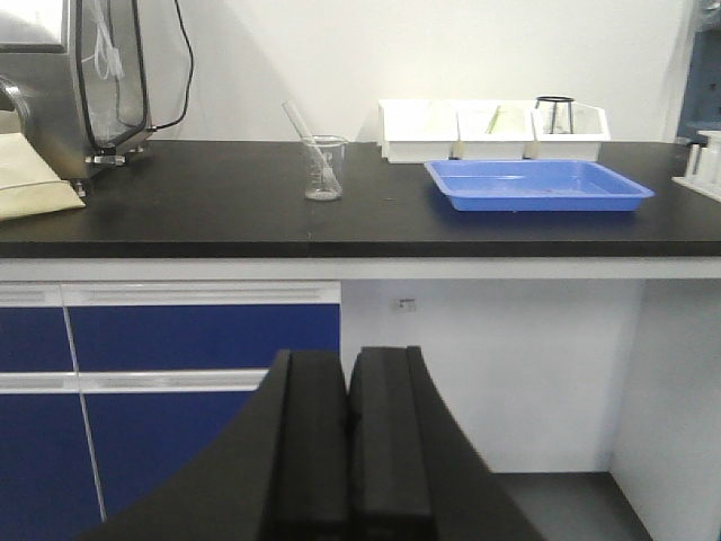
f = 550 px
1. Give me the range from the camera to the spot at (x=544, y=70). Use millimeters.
1391
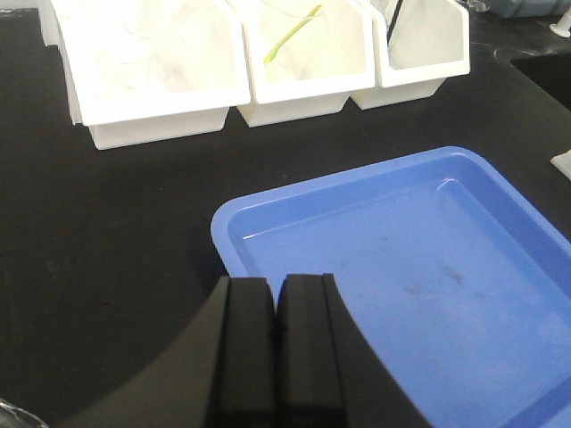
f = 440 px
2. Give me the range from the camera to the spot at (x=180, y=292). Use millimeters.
349
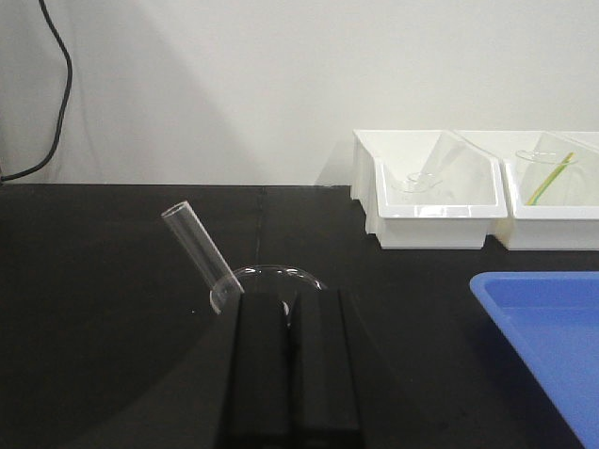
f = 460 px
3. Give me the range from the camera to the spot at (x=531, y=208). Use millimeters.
564
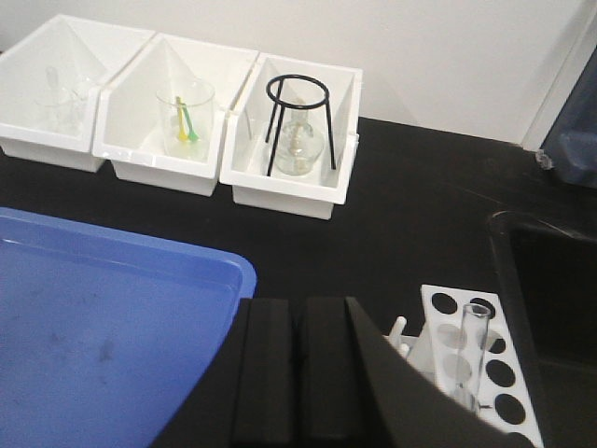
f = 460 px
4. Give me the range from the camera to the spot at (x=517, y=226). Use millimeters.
638
